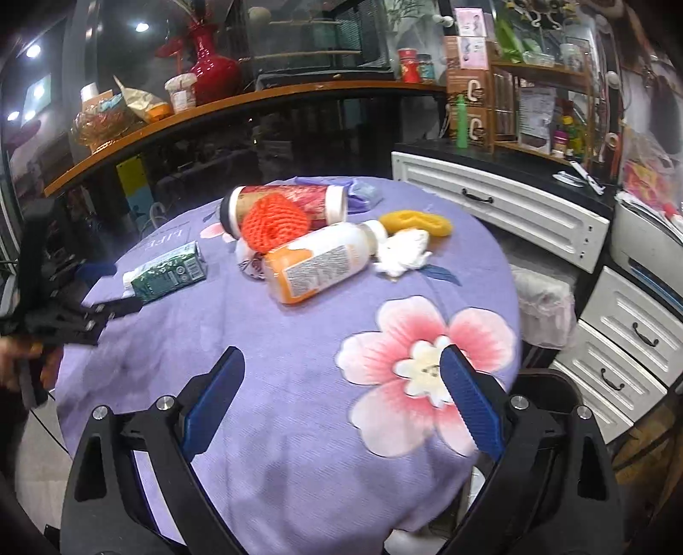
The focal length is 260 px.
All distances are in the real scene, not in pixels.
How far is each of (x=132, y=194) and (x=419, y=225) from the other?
144.5 centimetres

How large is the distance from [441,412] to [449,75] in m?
1.132

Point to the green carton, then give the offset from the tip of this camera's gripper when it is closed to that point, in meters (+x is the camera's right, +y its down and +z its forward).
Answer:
[169,271], offset (-0.239, -0.042, 0.177)

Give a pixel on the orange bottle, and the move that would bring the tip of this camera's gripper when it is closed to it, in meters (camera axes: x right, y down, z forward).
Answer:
(316, 263), offset (-0.026, -0.049, 0.126)

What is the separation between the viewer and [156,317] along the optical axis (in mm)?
284

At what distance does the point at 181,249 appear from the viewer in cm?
32.6

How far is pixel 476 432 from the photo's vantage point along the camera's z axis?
2.79 inches

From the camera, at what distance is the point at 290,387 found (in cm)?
19.6

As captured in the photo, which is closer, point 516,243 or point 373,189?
point 373,189

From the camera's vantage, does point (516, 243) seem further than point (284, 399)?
Yes

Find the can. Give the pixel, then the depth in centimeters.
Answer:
[316, 204], 33.6 centimeters

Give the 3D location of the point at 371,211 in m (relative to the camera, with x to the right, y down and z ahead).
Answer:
(0.052, -0.113, 0.449)

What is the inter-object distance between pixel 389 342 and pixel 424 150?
788 millimetres

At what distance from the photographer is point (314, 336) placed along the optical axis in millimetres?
239

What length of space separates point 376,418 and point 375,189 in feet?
1.263

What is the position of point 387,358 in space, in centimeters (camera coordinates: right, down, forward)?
(3.8, 6.9, 20.9)

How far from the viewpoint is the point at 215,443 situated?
0.154 meters

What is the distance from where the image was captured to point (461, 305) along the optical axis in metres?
0.246

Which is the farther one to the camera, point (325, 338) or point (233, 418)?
point (325, 338)

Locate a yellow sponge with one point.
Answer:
[416,222]

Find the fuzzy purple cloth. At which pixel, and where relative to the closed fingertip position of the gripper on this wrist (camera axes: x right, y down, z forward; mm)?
(299, 406), offset (-33, 63, 53)

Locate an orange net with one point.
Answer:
(275, 224)

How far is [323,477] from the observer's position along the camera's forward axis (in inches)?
5.28
